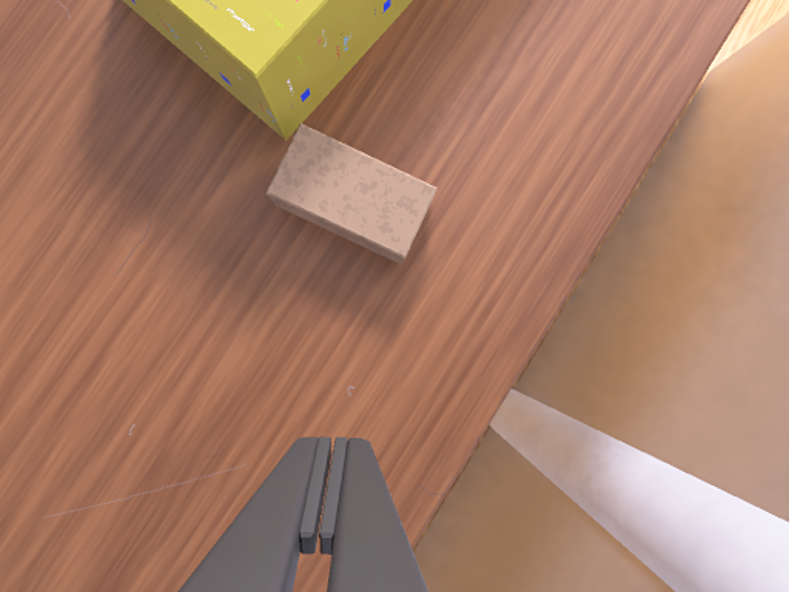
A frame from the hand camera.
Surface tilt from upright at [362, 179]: 90 deg
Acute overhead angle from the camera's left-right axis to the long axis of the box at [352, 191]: 25 deg
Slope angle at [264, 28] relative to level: 0 deg
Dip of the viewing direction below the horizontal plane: 86 deg
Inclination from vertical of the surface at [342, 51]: 0 deg
